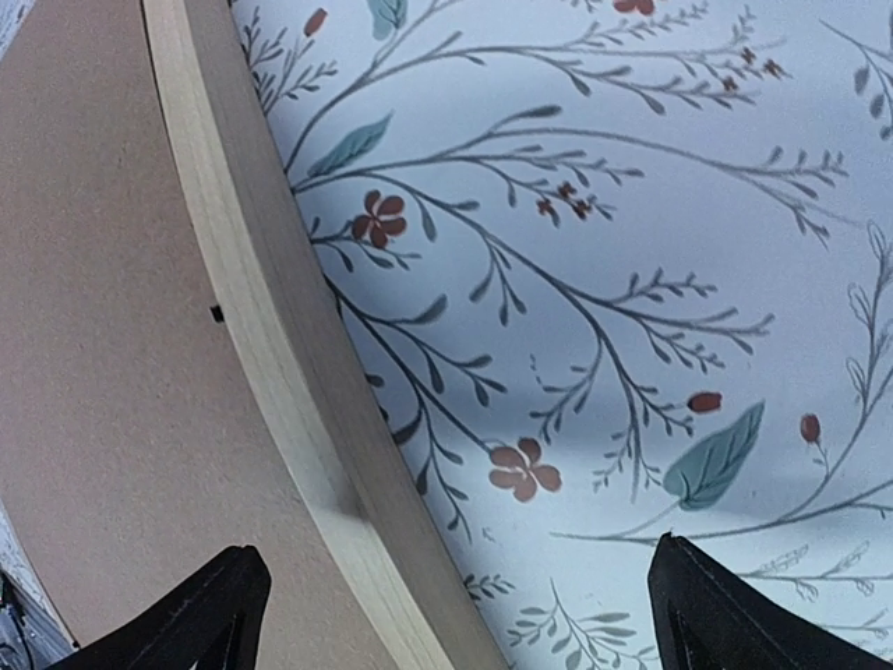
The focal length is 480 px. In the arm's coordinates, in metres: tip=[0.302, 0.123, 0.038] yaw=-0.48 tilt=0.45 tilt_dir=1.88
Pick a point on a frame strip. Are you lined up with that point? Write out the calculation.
Frame strip: pixel (267, 321)
Going straight down, the gripper lands at: (492, 509)
Error right in the image ≈ -0.046 m
Error up in the image ≈ 0.054 m
Image right, in the arm's axes = (cos(yaw), sin(yaw)) = (cos(-0.48), sin(-0.48)) = (0.887, -0.462)
Image up, in the arm's axes = (-sin(yaw), cos(yaw)) = (0.462, 0.887)
Move = error right · image right + error up · image up = -0.046 · (0.887, -0.462) + 0.054 · (0.462, 0.887) = (-0.016, 0.069) m
Goal = tip + move = (0.302, 0.123) + (-0.016, 0.069) = (0.286, 0.192) m
Distance to move = √((-0.016)² + 0.069²) = 0.071 m
Lined up (within 0.02 m)? 0.071 ≥ 0.02, so no
